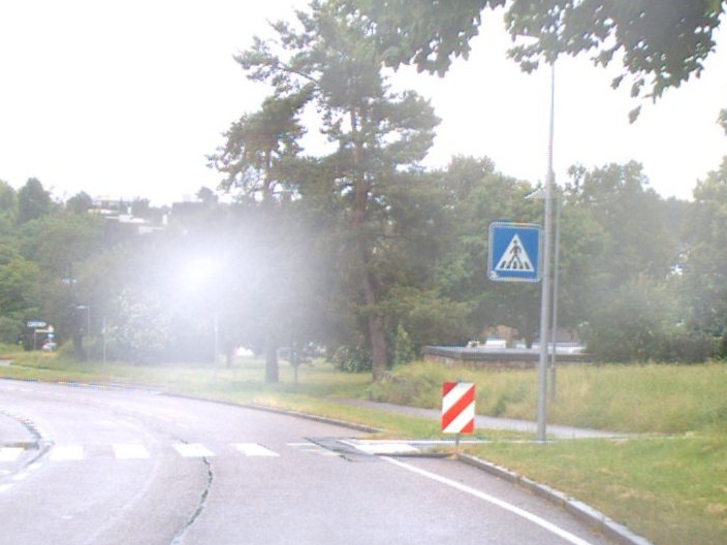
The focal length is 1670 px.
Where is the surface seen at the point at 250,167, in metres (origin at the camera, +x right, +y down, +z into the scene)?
(-5.18, -4.58, 77.75)

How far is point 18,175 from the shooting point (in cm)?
3138

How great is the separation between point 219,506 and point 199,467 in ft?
20.2

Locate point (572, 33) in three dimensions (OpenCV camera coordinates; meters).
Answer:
(1.37, -1.49, 10.90)

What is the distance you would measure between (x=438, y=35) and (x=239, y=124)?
2719 inches

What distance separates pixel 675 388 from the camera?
35.7m

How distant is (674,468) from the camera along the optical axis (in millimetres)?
20527

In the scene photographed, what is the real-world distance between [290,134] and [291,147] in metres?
0.58

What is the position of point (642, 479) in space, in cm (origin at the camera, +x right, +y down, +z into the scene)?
(327, 230, 1925)

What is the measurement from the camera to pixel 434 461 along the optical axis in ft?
84.7

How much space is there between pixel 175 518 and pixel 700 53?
7168 millimetres

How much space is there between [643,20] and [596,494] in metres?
6.89

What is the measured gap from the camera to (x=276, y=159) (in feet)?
264

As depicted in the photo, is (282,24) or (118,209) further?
(282,24)

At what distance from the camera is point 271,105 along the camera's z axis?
66.3 m

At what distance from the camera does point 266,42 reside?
70112 mm

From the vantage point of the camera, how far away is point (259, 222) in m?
77.9

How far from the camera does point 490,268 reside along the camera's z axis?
81.7ft

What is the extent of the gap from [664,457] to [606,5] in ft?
42.5
